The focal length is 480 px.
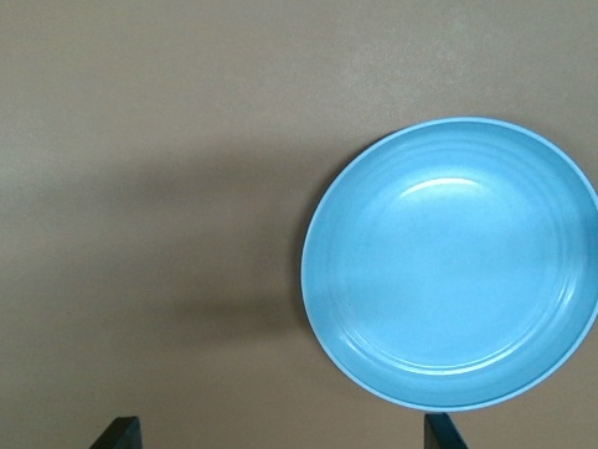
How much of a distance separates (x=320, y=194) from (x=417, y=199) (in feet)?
0.209

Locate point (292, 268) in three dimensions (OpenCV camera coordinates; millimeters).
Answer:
(-4, 31, 333)

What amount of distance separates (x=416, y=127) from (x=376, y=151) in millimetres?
27

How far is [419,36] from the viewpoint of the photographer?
0.301 metres

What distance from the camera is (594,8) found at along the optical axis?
29.2cm

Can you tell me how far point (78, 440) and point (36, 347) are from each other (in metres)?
0.081

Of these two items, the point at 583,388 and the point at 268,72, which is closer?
the point at 268,72

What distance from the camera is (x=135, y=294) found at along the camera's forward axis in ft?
1.120

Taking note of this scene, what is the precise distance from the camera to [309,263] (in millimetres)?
309

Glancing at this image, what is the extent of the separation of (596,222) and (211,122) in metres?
0.252

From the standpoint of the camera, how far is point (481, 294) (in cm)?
32.3

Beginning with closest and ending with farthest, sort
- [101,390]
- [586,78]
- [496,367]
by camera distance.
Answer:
[586,78], [496,367], [101,390]

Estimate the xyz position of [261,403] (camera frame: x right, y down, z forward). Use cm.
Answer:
(-2.8, 13.4, 35.3)

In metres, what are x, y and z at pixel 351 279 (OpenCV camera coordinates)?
(0.036, 0.038, 0.326)

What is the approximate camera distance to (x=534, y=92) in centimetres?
30.3

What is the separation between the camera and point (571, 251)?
0.309 m

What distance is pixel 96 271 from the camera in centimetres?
34.0

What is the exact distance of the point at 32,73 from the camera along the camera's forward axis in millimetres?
316

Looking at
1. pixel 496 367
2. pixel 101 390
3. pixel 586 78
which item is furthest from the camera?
pixel 101 390

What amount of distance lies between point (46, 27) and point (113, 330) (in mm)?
205

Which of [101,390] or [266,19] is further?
[101,390]

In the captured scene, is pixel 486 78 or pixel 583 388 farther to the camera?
pixel 583 388

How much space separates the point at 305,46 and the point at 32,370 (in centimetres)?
30.3
